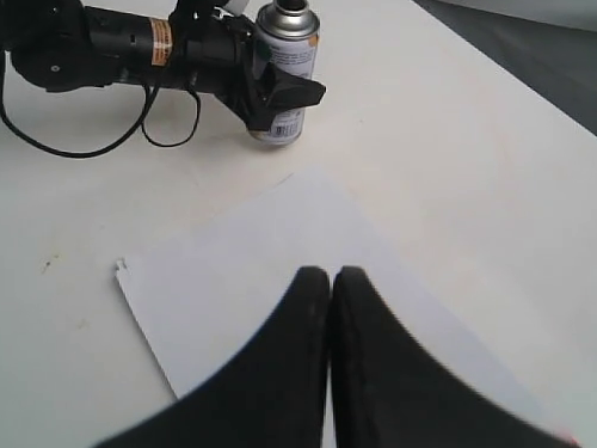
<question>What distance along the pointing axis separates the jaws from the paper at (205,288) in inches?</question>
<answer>13.6</answer>
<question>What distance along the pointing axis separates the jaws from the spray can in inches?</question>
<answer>16.6</answer>
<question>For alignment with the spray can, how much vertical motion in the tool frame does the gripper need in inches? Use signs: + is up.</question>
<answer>+0.8</answer>
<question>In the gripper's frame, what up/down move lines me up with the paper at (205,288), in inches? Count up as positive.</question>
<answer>-7.7</answer>
